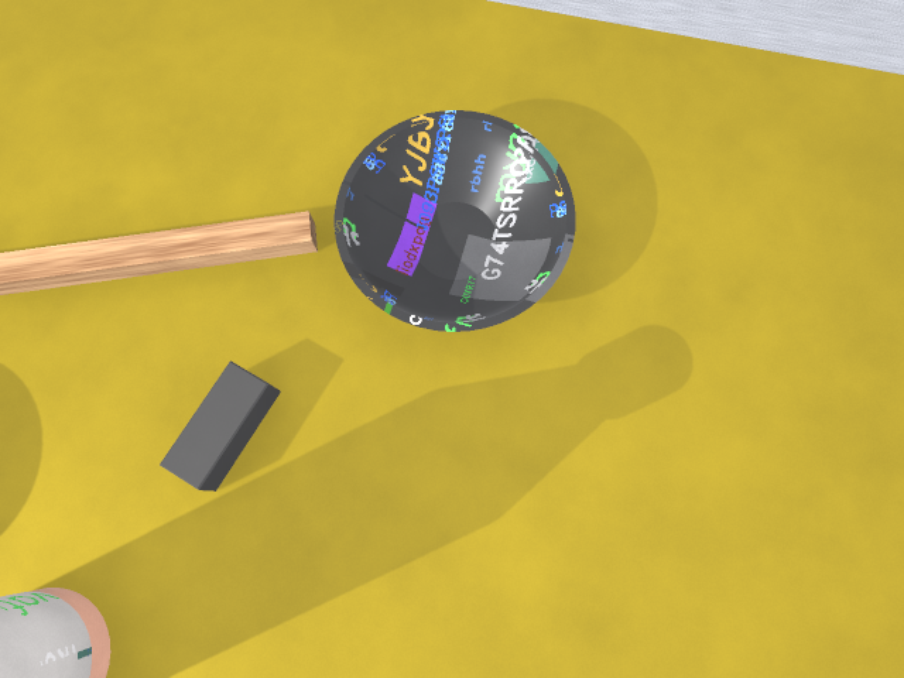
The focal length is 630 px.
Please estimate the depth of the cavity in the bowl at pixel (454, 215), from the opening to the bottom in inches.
1.1 inches

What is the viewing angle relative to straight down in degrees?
15°

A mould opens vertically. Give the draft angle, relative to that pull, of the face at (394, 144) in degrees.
35°

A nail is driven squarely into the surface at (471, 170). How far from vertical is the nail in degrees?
38°

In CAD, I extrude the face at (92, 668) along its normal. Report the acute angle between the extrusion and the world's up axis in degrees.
89°

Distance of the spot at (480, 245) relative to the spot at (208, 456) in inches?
6.6 inches

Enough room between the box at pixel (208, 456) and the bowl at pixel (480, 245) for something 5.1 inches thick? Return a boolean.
False

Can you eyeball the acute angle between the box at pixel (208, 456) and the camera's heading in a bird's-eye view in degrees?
34°

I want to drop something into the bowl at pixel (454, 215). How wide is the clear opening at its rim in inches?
4.2 inches

